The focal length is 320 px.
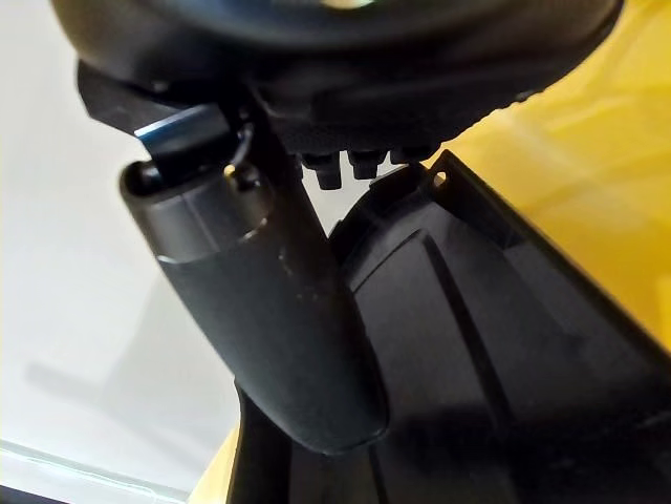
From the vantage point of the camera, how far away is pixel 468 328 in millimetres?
106

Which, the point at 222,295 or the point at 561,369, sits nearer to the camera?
the point at 222,295

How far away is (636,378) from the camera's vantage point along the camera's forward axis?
7.1 centimetres

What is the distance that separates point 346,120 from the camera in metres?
0.062

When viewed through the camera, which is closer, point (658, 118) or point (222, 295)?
point (222, 295)

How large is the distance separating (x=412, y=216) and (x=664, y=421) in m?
0.098

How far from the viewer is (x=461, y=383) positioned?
0.336 ft

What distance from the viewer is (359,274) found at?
16.4cm

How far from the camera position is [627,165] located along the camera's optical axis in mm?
134

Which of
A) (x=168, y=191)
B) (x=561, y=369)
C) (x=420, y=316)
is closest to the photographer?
(x=168, y=191)

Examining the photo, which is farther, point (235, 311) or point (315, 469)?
point (315, 469)

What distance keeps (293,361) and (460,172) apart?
9.0 centimetres

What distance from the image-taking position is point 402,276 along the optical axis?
14.0 centimetres

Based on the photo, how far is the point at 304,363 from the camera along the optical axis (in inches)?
2.76

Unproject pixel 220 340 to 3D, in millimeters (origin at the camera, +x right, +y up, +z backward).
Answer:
(-25, -17, -68)

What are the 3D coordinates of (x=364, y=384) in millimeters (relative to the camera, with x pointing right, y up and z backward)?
(7, -32, -80)

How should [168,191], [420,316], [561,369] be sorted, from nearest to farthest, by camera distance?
[168,191] < [561,369] < [420,316]

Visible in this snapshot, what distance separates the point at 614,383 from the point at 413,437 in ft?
0.194

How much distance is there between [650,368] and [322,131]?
0.090 m

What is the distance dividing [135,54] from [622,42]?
231 mm

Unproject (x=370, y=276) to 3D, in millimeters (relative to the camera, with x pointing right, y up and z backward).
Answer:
(18, -8, -156)

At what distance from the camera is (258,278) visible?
0.060 metres
